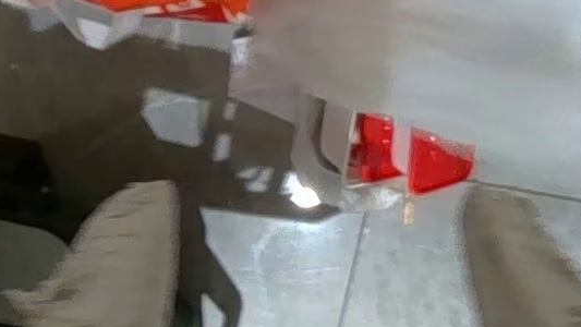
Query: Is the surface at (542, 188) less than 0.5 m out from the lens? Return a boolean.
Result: false
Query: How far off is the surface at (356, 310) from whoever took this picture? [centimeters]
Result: 84.1 cm
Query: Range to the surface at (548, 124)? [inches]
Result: 25.7 in
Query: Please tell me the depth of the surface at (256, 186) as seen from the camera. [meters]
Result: 0.809 m
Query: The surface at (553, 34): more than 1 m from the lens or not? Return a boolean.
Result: false
